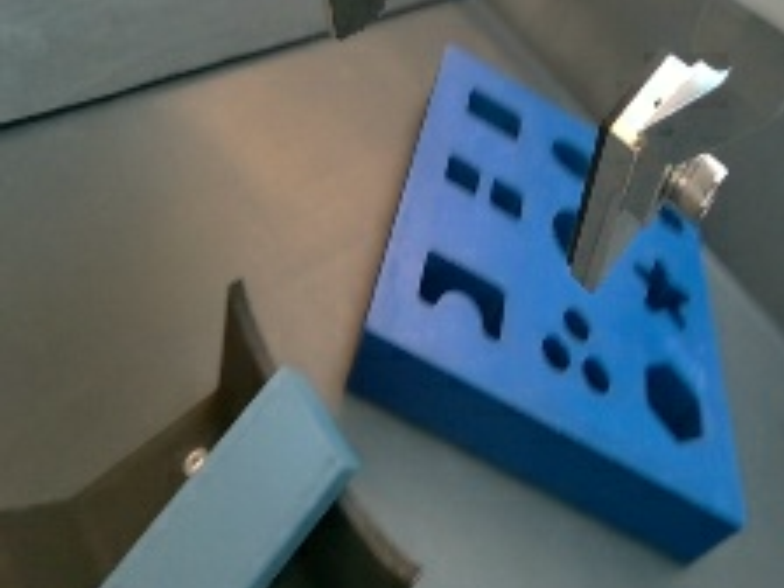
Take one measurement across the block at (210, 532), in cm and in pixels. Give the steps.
Physical span: about 4.3 cm
Opposite edges: (173, 502), (268, 579)
Span in pixels = sqrt((268 - 173)^2 + (579 - 502)^2) = 122 px
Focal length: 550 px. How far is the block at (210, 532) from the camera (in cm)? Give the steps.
Distance from the camera = focal length * physical span / span in pixels = 550 * 4.3 / 122 = 19.4 cm
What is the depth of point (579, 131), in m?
0.454
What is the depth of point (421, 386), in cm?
29.8
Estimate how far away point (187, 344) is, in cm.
29.6
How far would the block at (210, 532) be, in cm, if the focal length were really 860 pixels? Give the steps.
Distance from the camera = focal length * physical span / span in pixels = 860 * 4.3 / 122 = 30.3 cm
